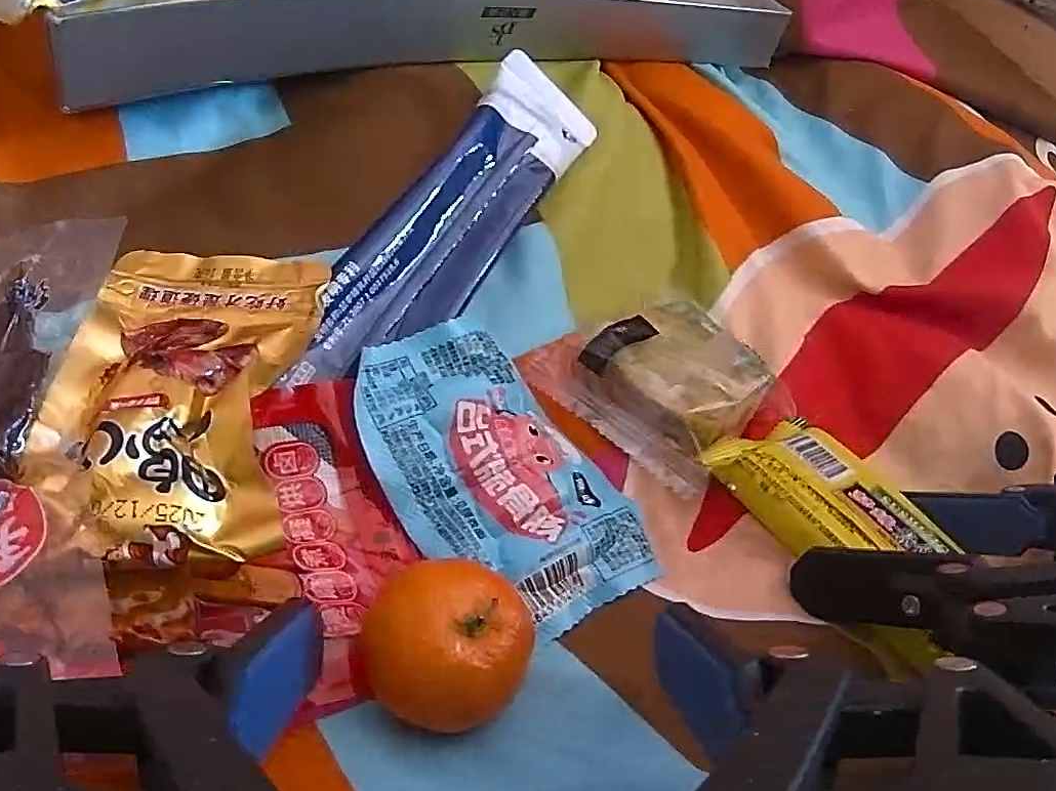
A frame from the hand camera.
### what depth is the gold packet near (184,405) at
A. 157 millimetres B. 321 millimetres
A

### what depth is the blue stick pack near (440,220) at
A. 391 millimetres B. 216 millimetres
B

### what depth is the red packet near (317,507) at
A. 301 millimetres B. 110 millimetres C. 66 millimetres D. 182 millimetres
D

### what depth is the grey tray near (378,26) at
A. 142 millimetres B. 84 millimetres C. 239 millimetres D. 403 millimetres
C

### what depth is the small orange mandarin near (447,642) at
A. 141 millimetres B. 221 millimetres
A

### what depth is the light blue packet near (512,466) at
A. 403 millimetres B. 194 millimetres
B

